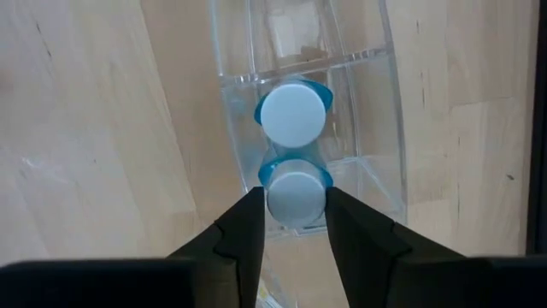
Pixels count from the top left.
The arm's lateral step to align the jaws with the white cap at 293,112 is 3 mm to the left.
Measured in the wrist cam image, the white cap at 293,112's vertical distance from the end effector's aim line is 35 mm up.
From where the picture was taken, the white cap at 293,112 is about 96 mm away.
